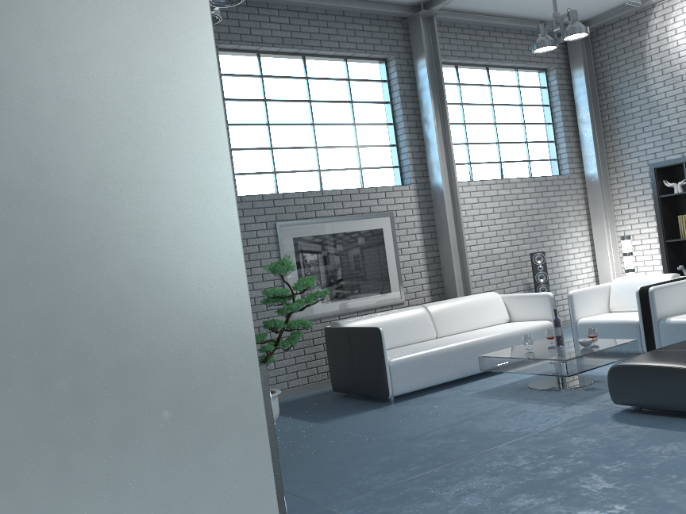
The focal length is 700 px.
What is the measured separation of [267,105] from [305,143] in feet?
1.85

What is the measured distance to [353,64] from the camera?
26.1 ft

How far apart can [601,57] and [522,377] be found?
5.35m

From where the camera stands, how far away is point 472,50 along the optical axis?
28.7ft

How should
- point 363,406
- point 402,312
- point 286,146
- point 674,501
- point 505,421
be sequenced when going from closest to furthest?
point 674,501 → point 505,421 → point 363,406 → point 402,312 → point 286,146

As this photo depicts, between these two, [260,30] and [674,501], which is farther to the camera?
[260,30]

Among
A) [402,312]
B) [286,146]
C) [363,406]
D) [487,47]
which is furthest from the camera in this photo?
[487,47]

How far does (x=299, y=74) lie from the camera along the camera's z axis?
752cm

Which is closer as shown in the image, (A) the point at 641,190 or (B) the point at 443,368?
(B) the point at 443,368

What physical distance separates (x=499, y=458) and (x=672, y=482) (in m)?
0.96

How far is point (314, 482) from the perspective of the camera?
13.2 ft

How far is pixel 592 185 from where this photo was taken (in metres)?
9.55

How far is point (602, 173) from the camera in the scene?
965 centimetres

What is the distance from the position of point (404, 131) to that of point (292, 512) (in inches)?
209

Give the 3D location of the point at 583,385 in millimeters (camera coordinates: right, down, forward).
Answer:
(1918, 1022, 5639)

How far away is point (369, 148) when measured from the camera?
314 inches

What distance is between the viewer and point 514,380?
625 cm

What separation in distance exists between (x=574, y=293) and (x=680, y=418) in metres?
2.65

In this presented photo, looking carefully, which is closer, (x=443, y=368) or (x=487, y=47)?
(x=443, y=368)

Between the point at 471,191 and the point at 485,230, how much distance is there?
1.67ft

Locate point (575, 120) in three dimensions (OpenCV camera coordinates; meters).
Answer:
(3.19, -1.88, 9.78)

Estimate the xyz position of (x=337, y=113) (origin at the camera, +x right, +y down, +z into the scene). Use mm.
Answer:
(-66, -1574, 7756)

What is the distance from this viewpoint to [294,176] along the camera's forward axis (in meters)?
7.38
